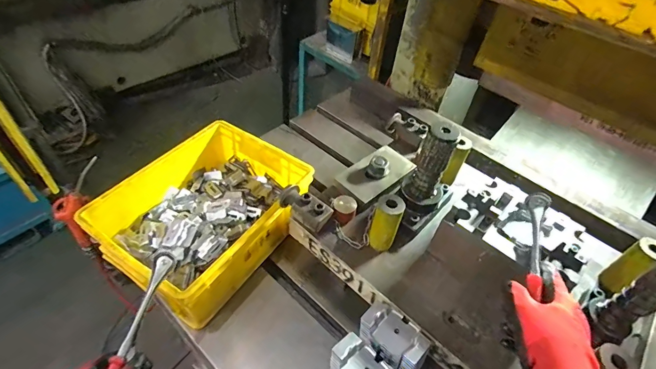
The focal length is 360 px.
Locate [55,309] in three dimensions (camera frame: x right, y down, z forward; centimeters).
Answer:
(-121.4, 55.6, 160.0)

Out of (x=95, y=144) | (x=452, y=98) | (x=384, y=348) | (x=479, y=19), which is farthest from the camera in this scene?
(x=95, y=144)

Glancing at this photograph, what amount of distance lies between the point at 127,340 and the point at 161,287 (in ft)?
0.25

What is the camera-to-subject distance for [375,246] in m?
0.58

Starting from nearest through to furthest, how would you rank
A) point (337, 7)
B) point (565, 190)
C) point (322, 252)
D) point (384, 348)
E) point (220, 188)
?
point (384, 348) → point (322, 252) → point (220, 188) → point (565, 190) → point (337, 7)

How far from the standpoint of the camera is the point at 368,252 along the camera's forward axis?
22.82 inches

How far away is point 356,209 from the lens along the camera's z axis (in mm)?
624

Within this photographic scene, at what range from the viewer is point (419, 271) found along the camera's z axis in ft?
1.85

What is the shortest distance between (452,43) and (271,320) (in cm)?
51.6

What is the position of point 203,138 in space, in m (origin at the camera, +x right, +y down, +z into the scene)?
(-0.262, -0.098, 0.757)

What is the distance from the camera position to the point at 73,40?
2.19 m

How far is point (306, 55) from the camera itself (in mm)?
1597

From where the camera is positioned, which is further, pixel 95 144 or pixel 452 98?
pixel 95 144

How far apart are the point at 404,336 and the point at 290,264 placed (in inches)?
11.44

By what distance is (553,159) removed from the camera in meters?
1.14

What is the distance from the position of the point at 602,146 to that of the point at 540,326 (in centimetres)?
108.5

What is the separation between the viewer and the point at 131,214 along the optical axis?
679 millimetres

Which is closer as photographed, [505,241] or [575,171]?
[505,241]

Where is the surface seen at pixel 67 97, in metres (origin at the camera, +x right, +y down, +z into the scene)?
(-1.580, -0.527, 2.179)

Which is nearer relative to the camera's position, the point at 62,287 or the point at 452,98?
the point at 452,98

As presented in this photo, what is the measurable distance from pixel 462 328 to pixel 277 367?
29.4 centimetres

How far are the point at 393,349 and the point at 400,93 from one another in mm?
766

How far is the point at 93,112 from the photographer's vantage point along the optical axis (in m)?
2.34
